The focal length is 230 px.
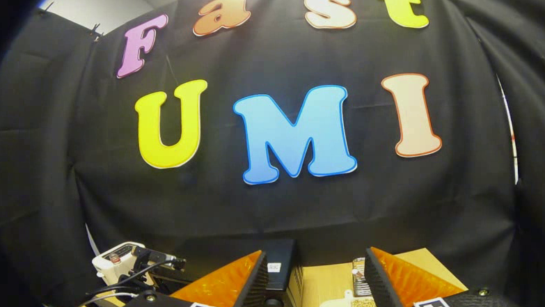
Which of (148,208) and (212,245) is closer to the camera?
(212,245)

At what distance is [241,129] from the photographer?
682 mm

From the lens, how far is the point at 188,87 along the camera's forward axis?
0.710 m

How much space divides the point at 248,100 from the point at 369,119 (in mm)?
376

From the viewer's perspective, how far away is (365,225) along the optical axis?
2.051 ft

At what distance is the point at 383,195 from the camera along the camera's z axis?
0.615m

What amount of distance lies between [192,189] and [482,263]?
3.894 ft

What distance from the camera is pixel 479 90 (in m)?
0.525

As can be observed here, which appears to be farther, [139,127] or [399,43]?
[139,127]

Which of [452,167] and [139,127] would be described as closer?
[452,167]

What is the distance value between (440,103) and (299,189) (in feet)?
1.903

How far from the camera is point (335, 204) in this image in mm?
640

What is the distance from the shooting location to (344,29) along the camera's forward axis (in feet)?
2.062

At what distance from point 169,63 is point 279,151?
0.573m

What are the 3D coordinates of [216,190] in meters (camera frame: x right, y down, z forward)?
(-0.184, 0.132, 0.698)

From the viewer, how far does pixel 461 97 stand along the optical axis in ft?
1.817

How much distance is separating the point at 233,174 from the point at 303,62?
1.491ft

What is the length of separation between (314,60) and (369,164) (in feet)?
1.349

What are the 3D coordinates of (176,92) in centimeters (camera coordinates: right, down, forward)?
(-34.8, -24.4, 71.7)

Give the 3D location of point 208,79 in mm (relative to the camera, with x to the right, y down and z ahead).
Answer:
(-224, -282, 698)

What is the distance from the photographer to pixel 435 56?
22.54 inches
